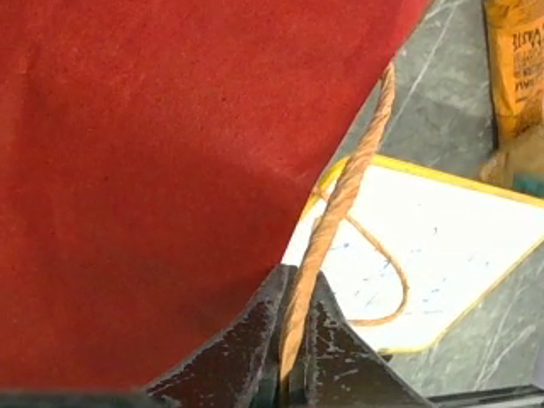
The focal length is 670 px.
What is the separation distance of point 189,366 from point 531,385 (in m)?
0.964

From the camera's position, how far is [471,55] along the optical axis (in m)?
0.666

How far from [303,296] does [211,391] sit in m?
0.042

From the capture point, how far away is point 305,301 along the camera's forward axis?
119 millimetres

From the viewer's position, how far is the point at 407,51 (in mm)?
605

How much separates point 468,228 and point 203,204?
1.342 ft

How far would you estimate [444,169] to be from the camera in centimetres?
67.8

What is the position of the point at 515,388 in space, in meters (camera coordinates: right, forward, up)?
(0.337, 0.893, -0.255)

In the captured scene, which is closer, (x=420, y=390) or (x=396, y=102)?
(x=396, y=102)

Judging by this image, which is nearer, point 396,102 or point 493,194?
point 493,194

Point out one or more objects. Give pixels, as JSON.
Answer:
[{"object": "red paper bag", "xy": [41, 41]}]

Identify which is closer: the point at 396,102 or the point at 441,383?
the point at 396,102

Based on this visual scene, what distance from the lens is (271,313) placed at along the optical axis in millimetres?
114

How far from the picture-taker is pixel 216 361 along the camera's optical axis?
94 millimetres

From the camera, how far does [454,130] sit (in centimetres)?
67.6

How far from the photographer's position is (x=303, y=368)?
9.0cm

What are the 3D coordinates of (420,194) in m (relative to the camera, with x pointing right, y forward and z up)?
(0.103, 0.454, 0.007)
